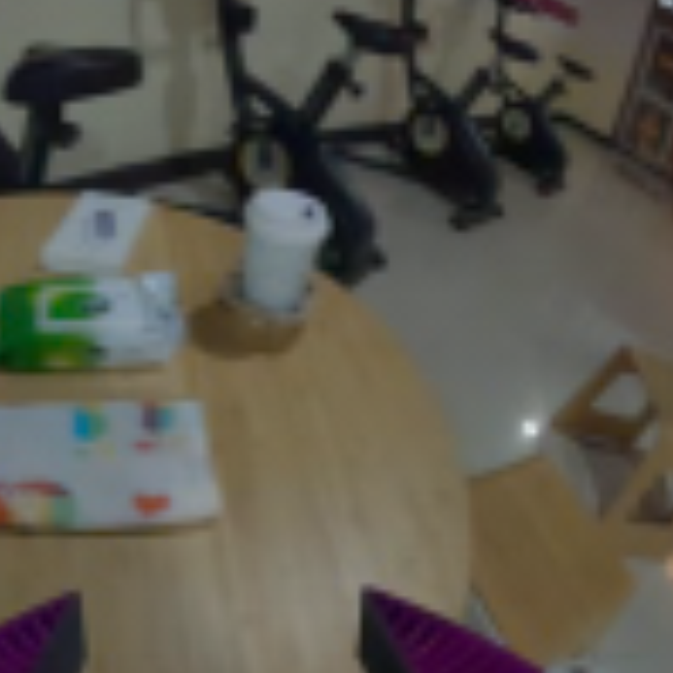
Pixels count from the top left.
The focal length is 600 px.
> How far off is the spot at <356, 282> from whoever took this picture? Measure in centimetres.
It's 246.4 centimetres away.
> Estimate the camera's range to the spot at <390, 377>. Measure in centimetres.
Estimated at 70.0 centimetres.
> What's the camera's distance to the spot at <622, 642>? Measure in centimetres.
The spot at <622, 642> sits about 149.0 centimetres away.
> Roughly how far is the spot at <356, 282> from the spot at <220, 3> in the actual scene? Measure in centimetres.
Around 125.9 centimetres.
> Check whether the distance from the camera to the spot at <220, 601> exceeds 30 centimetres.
yes
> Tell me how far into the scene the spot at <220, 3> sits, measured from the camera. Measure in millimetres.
Maybe 2027 millimetres.
